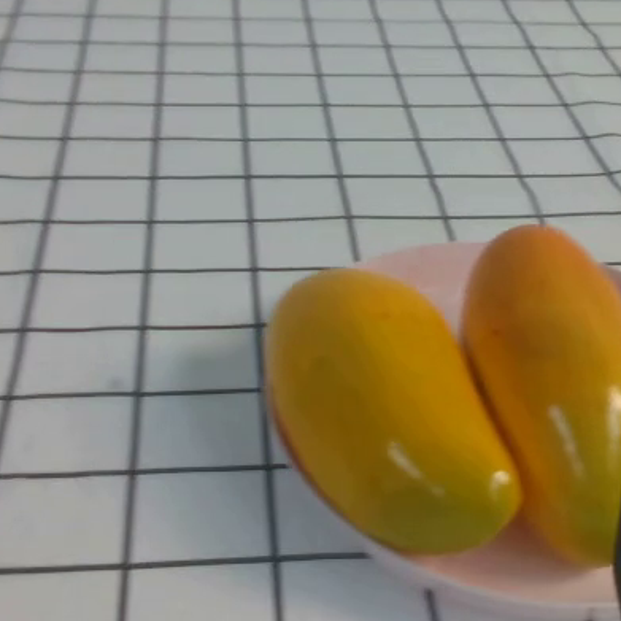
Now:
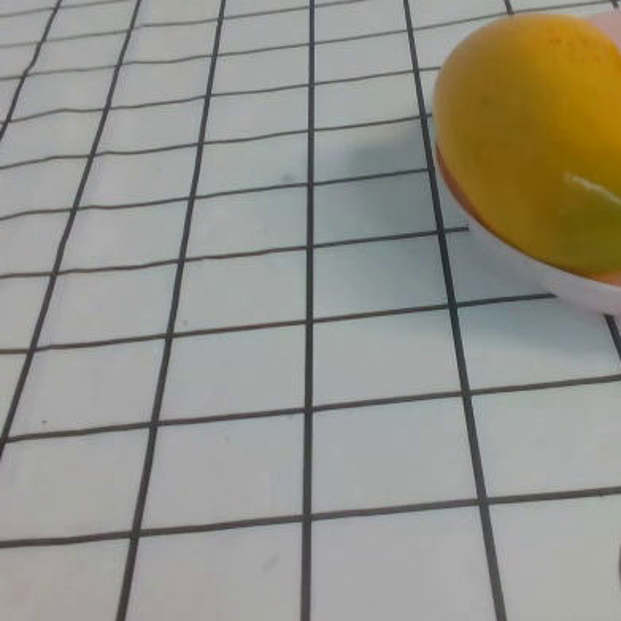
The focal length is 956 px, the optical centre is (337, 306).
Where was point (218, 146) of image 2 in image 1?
[41, 336]
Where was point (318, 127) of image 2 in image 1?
[150, 325]
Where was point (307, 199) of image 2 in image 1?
[133, 412]
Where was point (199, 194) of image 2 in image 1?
[16, 394]
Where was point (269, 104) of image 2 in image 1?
[101, 289]
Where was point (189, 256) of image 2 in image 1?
[0, 472]
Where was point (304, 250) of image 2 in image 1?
[125, 475]
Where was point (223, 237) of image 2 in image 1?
[39, 451]
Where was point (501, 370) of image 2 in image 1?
out of view
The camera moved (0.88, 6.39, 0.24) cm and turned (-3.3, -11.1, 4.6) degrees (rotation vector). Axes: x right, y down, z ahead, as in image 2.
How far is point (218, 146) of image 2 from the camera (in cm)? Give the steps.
Match in image 1: (41, 336)
Lens distortion: small
Without the rotation = (41, 336) rotated by (3.3, 11.1, -4.6) degrees = (236, 296)
Parallax in y = 296 − 146 = 150 px
Pixels from centre = 296 − 306 = -10 px
Depth = (focal length × move down − pixels from centre × move ahead) / parallax = (956 × 6.39 − (-10) × 0.24) / 150 = (6108.84 − (-2.4)) / 150 = 6111.24 / 150 = 40.7 cm
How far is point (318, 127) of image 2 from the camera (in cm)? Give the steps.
Match in image 1: (150, 325)
Lens distortion: small
Without the rotation = (150, 325) rotated by (3.3, 11.1, -4.6) degrees = (337, 277)
Parallax in y = 277 − 127 = 150 px
Pixels from centre = 277 − 306 = -29 px
Depth = (focal length × move down − pixels from centre × move ahead) / parallax = (956 × 6.39 − (-29) × 0.24) / 150 = (6108.84 − (-6.96)) / 150 = 6115.8 / 150 = 40.8 cm
